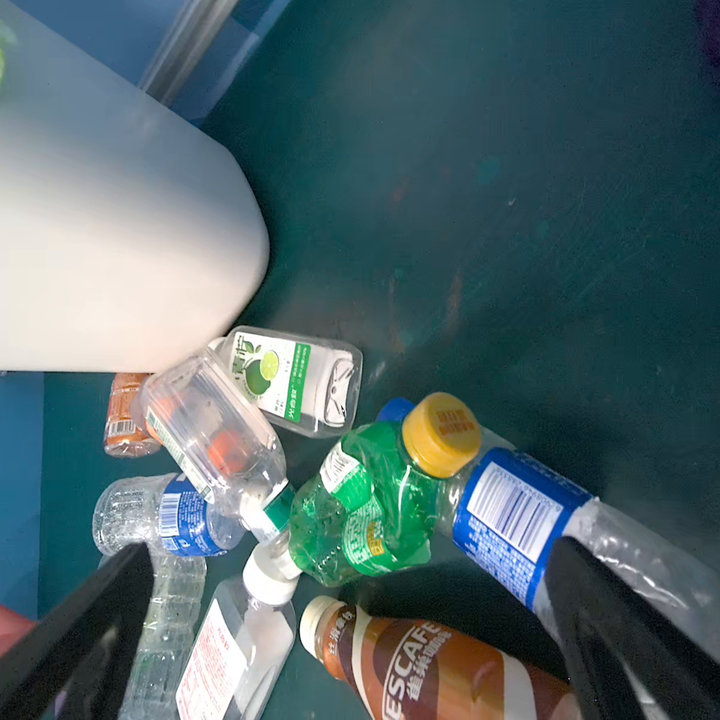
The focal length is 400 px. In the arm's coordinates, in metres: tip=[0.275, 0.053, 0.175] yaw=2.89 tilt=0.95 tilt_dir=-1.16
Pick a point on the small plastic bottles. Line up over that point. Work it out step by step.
Small plastic bottles: at (358, 518)
Where the gripper would land: (500, 503)
Gap right in the image: about -0.073 m
Gap up in the image: about -0.013 m
Image right, in the arm's axes = (cos(yaw), sin(yaw)) = (cos(2.89), sin(2.89)) = (-0.969, 0.249)
Image up, in the arm's axes = (-sin(yaw), cos(yaw)) = (-0.249, -0.969)
Move = gap right * image right + gap up * image up = -0.073 * (-0.969, 0.249) + (-0.013) * (-0.249, -0.969) = (0.074, -0.006) m
Goal = tip + move = (0.275, 0.053) + (0.074, -0.006) = (0.349, 0.047) m
Distance to move = sqrt(0.074^2 + (-0.006)^2) = 0.074 m
Already lined up (within 0.02 m)? 0.074 >= 0.02, so no
